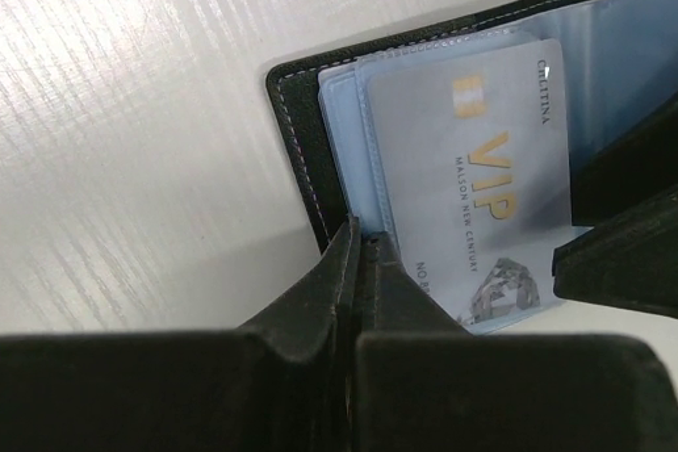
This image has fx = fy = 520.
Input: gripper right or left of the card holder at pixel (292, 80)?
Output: right
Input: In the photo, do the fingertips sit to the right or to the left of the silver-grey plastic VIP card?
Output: left
